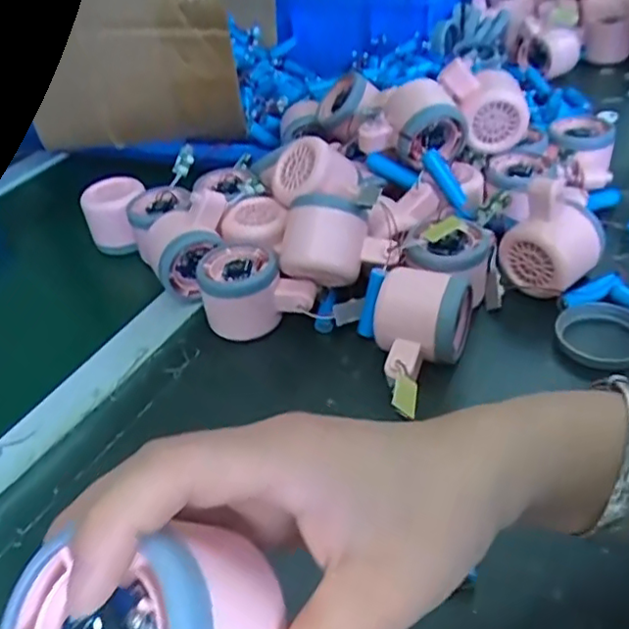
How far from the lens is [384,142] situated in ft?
1.655

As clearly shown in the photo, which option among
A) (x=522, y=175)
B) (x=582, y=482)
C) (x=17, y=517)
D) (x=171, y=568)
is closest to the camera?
(x=171, y=568)

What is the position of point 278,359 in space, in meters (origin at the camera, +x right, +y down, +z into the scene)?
(-0.026, 0.032, 0.444)

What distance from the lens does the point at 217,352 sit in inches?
17.88

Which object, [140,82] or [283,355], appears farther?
[140,82]

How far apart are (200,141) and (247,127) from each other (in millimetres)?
51

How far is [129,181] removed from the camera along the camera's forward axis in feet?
1.852

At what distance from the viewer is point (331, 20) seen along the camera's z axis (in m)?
0.842

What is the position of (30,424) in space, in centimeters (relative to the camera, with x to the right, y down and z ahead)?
(-18.9, 7.3, 41.2)

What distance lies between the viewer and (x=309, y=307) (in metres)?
0.445

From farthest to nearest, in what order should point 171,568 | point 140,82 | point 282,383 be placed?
point 140,82 > point 282,383 > point 171,568

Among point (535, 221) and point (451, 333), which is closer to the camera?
point (451, 333)

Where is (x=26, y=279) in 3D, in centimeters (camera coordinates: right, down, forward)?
(-33.7, -4.1, 72.5)

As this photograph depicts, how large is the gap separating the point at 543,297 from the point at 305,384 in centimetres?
18.4

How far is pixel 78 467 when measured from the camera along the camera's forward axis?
0.379 metres

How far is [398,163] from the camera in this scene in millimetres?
512

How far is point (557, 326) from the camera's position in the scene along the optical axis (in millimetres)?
414

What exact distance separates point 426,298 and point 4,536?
0.979 ft

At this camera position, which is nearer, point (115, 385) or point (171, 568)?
point (171, 568)

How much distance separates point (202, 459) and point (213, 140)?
1.714 feet

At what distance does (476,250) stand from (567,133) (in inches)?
8.79

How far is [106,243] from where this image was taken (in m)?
0.561

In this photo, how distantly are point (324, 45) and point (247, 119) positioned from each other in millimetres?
292
